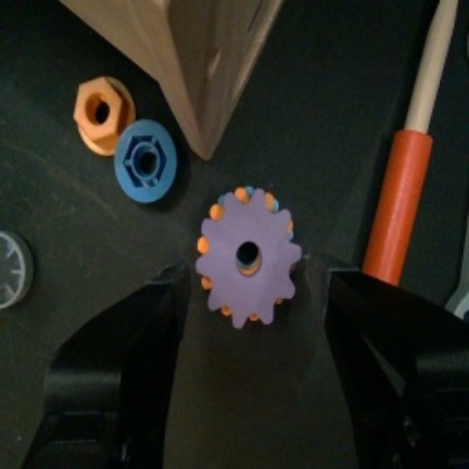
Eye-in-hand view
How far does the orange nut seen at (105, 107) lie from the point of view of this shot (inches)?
Close to 6.5 inches.
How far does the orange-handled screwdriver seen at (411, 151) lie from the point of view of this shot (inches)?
Close to 6.1 inches.
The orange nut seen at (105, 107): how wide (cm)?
3.1 centimetres, roughly.
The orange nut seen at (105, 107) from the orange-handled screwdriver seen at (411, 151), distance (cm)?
roughly 17.2 centimetres
